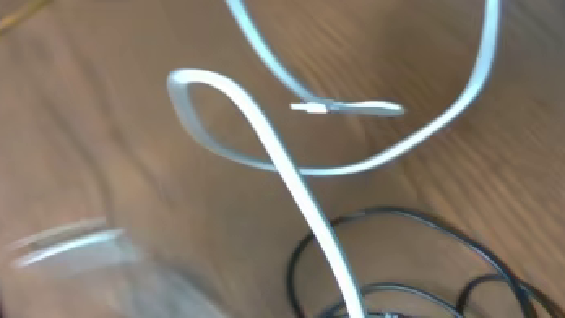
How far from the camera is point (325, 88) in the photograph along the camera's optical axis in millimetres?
545

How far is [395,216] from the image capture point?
1.477 feet

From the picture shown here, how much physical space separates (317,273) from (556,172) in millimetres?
220

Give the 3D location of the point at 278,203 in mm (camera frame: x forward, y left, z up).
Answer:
(501, 2, -42)

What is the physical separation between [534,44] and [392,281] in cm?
26.6

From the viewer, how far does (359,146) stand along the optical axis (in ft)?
1.629

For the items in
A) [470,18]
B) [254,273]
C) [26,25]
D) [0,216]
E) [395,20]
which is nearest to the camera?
[254,273]

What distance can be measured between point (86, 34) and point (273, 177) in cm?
36.9

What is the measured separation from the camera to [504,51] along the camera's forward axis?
487mm

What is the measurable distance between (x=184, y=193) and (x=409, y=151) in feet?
0.754

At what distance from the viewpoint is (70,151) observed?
0.637 metres

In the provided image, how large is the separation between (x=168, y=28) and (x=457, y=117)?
1.258 ft

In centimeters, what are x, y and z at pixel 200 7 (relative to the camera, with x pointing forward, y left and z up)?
(67.8, 9.7, 18.6)

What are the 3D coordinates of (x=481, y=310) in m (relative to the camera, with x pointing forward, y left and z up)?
(0.385, -0.154, -0.118)

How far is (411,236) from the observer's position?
0.435 meters

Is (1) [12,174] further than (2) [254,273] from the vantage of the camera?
Yes

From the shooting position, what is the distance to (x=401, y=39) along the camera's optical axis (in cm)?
53.9

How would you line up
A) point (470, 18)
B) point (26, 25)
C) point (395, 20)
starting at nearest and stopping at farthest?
1. point (470, 18)
2. point (395, 20)
3. point (26, 25)

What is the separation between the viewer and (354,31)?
568 millimetres

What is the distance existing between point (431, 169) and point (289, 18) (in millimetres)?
260

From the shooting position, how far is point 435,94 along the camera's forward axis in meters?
0.493

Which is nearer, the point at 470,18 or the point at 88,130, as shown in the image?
the point at 470,18

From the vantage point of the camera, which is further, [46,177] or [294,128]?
[46,177]
